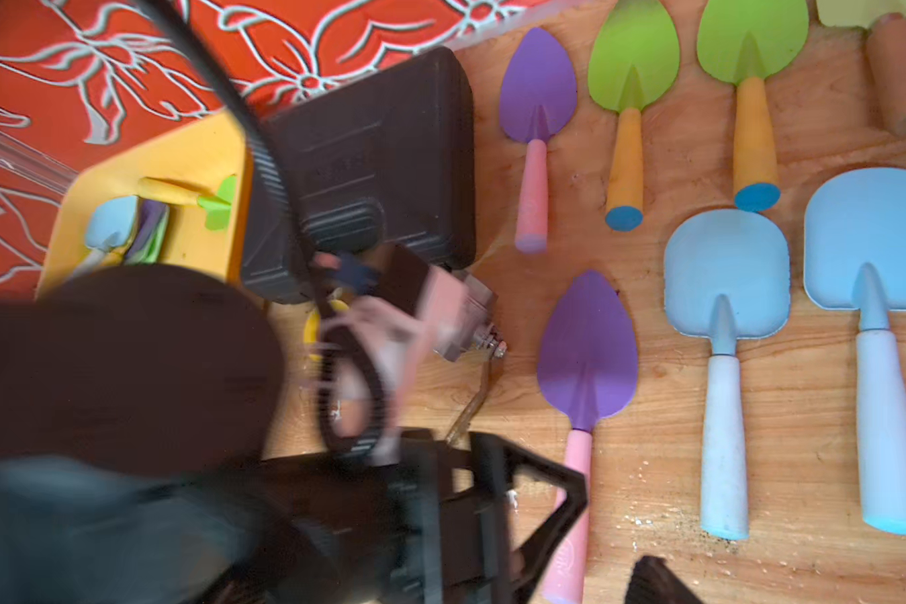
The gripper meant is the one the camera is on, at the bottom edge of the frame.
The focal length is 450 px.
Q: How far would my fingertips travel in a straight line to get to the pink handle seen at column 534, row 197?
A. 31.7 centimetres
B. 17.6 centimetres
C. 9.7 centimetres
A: A
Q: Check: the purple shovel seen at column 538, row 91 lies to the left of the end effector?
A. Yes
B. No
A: B
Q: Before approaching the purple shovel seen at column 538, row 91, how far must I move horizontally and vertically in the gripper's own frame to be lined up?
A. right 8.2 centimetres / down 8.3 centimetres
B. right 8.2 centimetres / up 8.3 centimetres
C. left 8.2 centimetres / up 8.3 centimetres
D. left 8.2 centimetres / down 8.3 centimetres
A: B
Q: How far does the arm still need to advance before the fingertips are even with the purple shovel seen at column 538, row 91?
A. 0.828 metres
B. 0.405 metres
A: B
